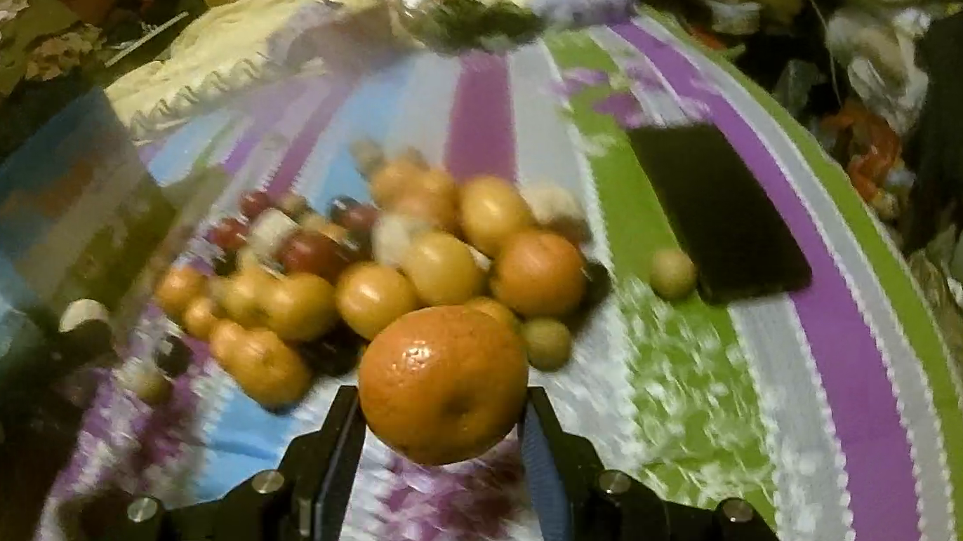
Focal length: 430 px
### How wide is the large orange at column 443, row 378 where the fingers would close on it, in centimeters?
Probably around 4.5cm.

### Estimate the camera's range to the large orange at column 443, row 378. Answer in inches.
Approximately 4.1in.

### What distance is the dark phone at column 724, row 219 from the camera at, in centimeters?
Roughly 21.1cm from the viewpoint.

